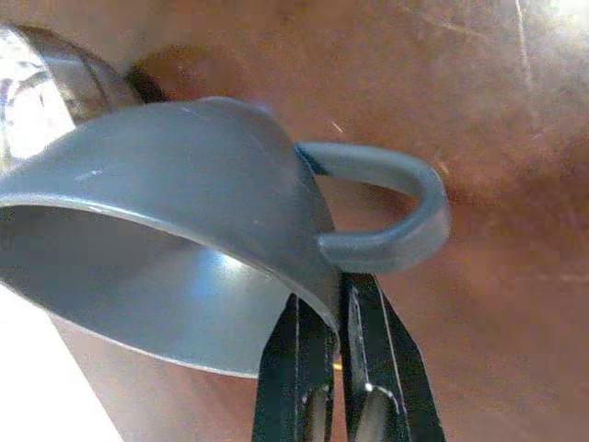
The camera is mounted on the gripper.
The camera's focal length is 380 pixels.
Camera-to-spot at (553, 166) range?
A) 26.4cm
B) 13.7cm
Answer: B) 13.7cm
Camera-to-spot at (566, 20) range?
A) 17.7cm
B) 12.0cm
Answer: B) 12.0cm
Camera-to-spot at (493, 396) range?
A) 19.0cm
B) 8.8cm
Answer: A) 19.0cm
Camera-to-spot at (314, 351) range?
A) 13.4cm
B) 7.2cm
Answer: B) 7.2cm
